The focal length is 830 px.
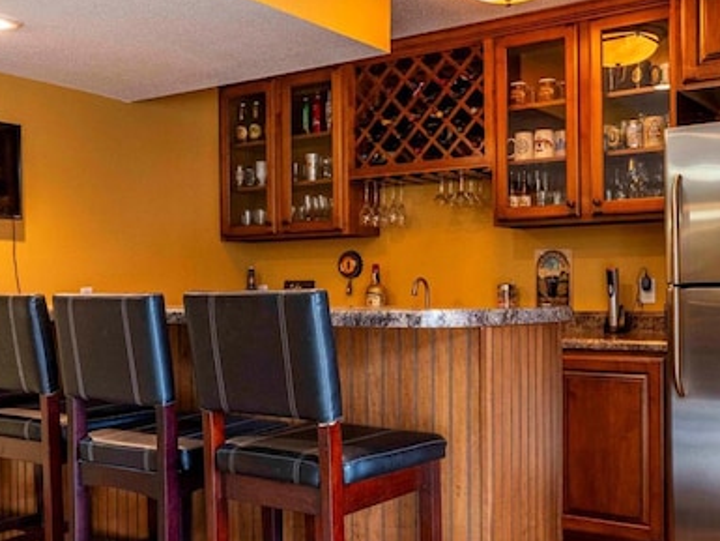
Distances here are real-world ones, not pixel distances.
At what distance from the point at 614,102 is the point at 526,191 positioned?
0.55m

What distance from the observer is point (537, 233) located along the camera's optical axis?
4113 millimetres

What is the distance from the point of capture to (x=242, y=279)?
507cm

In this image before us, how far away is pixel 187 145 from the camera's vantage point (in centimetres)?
498

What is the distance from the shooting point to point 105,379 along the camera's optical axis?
6.71 feet

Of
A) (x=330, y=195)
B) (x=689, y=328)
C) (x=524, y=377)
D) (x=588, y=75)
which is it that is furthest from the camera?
(x=330, y=195)

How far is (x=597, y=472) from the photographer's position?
334 cm

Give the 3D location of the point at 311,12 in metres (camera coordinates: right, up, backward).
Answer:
(-0.18, 0.97, -3.17)

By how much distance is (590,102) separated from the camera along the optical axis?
368cm

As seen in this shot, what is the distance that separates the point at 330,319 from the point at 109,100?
130 inches

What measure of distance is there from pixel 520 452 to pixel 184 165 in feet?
11.1

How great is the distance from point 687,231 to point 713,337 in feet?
1.29

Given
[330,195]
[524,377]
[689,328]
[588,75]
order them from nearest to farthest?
1. [524,377]
2. [689,328]
3. [588,75]
4. [330,195]

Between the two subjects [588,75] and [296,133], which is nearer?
[588,75]

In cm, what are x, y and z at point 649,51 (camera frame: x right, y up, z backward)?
(124, 93, -357)

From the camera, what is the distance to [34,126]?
414cm

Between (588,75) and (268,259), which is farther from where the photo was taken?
(268,259)

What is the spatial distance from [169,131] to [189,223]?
1.81 feet

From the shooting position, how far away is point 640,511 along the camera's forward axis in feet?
10.7

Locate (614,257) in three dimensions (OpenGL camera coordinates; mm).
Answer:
(1195, 60, -3899)

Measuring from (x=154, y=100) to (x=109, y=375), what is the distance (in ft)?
10.5

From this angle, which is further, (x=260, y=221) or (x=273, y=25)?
(x=260, y=221)

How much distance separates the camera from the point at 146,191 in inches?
189
